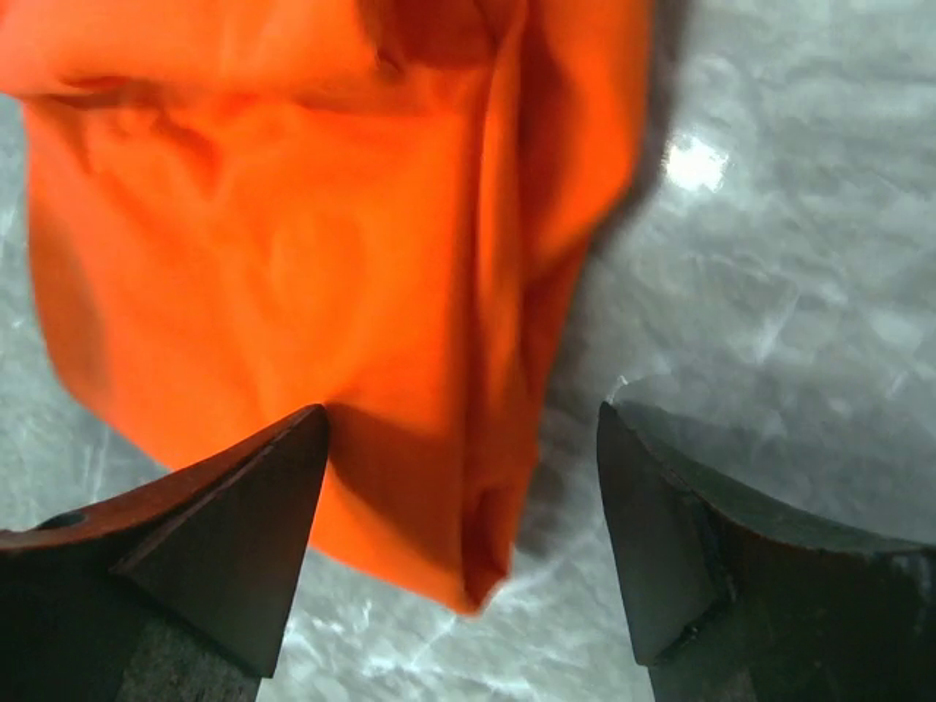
how far is the shirt at column 337, row 263 in front of gripper along the direction its pointing
Give it in cm. -> 2.6
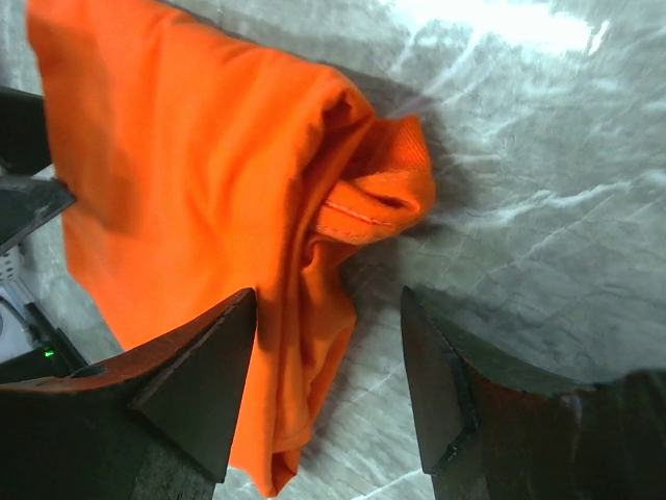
how far is the orange t-shirt at column 176, row 178 in front of gripper along the direction its pointing
Give it in cm. -> 4.7
